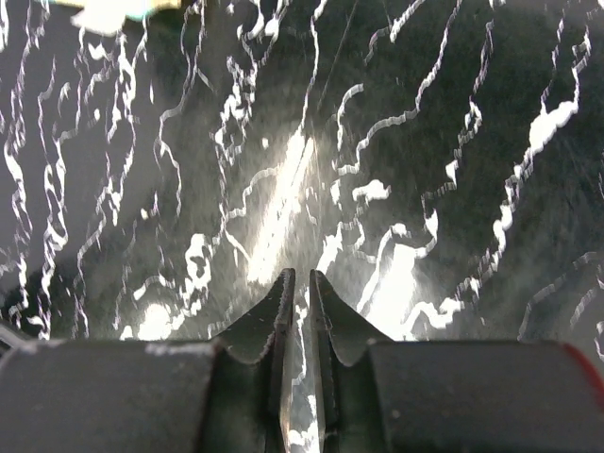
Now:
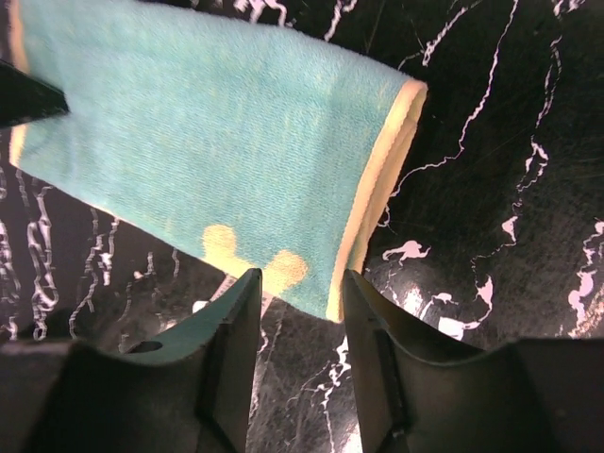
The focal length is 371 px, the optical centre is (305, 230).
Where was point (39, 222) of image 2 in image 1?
[56, 166]
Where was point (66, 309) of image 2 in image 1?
[75, 246]
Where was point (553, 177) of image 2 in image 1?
[485, 130]
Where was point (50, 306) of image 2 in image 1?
[60, 245]
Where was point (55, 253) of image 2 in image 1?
[67, 195]
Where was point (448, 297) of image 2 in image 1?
[403, 228]
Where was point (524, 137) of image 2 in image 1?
[464, 97]
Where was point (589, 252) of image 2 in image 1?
[509, 189]
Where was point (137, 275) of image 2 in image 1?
[143, 212]
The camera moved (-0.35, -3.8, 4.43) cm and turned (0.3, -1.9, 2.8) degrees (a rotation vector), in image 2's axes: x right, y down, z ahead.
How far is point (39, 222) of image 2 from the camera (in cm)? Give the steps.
Same point in image 1: (56, 166)
Lens distortion: small
Without the rotation = (56, 166) rotated by (-0.3, 1.9, -2.8) degrees = (71, 181)
Parallax in y = 181 - 222 = -41 px
Pixels from centre = 181 - 230 = -49 px
Depth = (focal length × move down - pixels from centre × move ahead) / parallax = (371 × (-3.8) - (-49) × 4.43) / (-41) = (-1409.8 - (-217.07)) / (-41) = -1192.73 / (-41) = 29.1 cm
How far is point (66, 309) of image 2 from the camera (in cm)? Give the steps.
Same point in image 1: (75, 246)
Lens distortion: small
Without the rotation = (75, 246) rotated by (-0.3, 1.9, -2.8) degrees = (93, 258)
Parallax in y = 258 - 309 = -51 px
Pixels from centre = 258 - 230 = 28 px
Depth = (focal length × move down - pixels from centre × move ahead) / parallax = (371 × (-3.8) - 28 × 4.43) / (-51) = (-1409.8 - 124.04) / (-51) = -1533.84 / (-51) = 30.1 cm
